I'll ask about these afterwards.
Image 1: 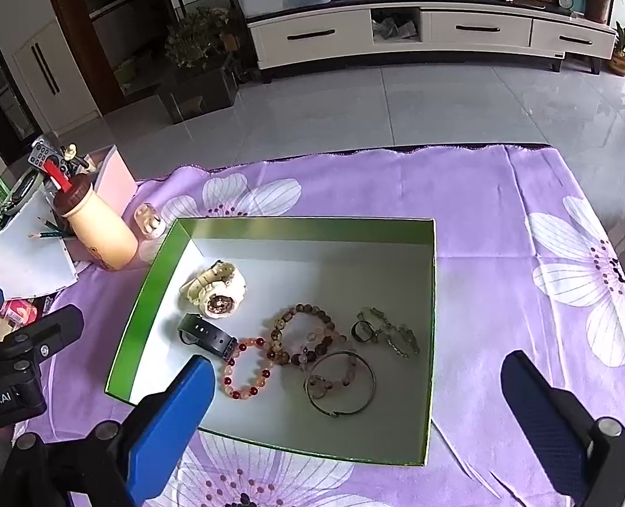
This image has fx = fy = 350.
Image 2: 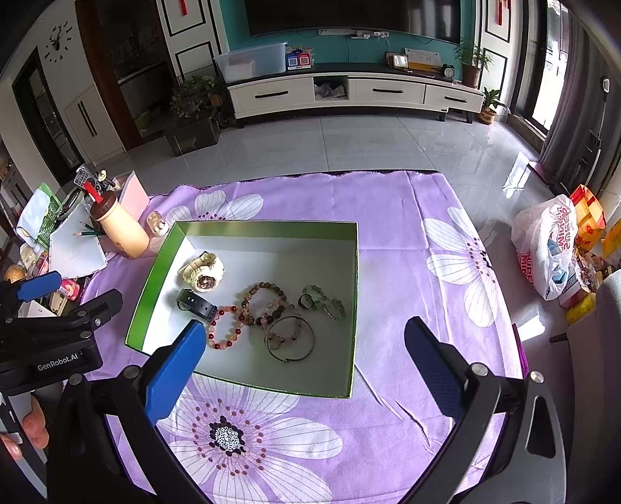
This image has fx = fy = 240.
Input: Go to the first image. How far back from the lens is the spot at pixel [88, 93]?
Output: 79.2 inches
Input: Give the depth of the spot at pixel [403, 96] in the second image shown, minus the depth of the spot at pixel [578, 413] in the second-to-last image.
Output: 52.4 inches
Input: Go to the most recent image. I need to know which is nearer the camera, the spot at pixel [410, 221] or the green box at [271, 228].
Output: the green box at [271, 228]
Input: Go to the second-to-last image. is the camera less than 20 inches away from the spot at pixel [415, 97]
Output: no
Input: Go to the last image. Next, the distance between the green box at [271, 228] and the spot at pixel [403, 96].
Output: 68.2 inches
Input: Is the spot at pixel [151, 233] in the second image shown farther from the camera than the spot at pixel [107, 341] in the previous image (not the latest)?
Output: yes
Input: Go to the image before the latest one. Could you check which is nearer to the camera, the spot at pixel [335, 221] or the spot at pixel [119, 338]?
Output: the spot at pixel [335, 221]
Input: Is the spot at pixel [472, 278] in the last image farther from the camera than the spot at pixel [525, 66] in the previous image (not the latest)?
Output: no
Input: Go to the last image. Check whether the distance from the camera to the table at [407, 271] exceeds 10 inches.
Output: yes
